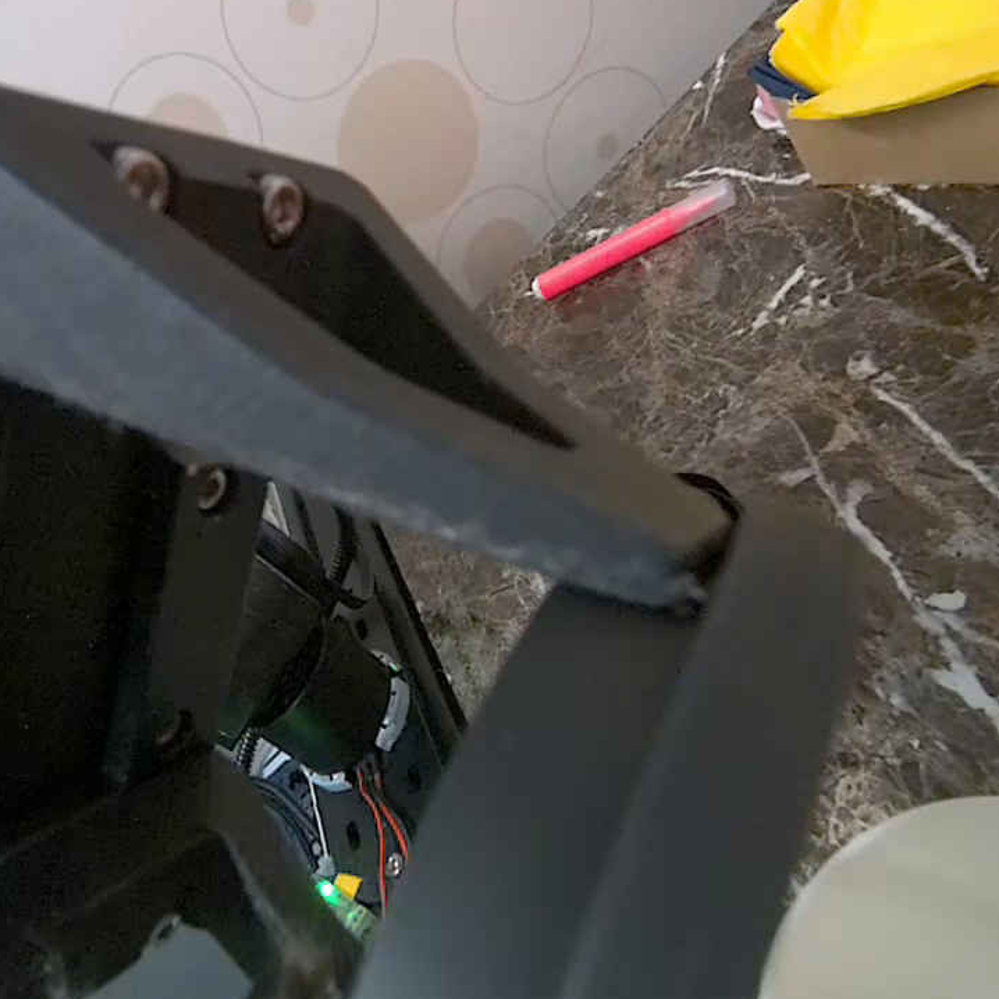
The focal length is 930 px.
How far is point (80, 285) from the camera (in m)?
0.078
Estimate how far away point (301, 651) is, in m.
0.449
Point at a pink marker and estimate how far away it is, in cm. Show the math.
Position in the image: (707, 202)
Endpoints: (536, 293), (732, 188)
Apparent size = √((732 - 536)² + (293 - 188)²) = 222 px
Actual size ≈ 12.8 cm
Distance from the camera = focal length × actual size / apparent size = 930 × 12.8 / 222 = 53.6 cm
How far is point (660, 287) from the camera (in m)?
0.535
